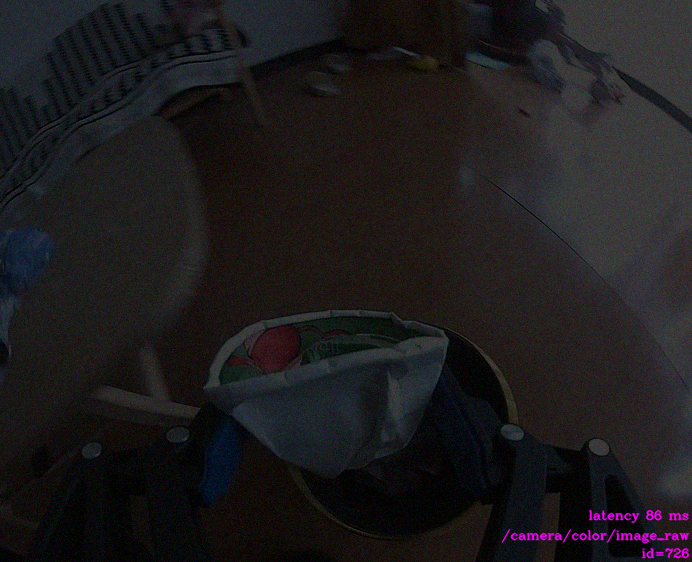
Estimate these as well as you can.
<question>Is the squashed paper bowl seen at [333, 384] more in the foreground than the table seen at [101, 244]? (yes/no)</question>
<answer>yes</answer>
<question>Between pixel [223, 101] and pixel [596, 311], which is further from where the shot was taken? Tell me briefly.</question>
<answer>The farther one is pixel [223, 101].</answer>
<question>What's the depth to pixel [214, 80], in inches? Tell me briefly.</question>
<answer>It's roughly 36.3 inches from the lens.</answer>
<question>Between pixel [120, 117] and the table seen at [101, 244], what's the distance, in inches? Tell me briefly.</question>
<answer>My estimate is 35.8 inches.</answer>
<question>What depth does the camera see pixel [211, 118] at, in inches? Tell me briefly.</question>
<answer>56.2 inches.</answer>
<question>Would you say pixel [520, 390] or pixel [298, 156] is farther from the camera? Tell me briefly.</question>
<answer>Pixel [298, 156] is farther.</answer>
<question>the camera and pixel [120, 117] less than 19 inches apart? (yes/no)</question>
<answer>no</answer>
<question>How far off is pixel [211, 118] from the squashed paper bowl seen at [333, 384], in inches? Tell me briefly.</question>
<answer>Close to 69.5 inches.</answer>
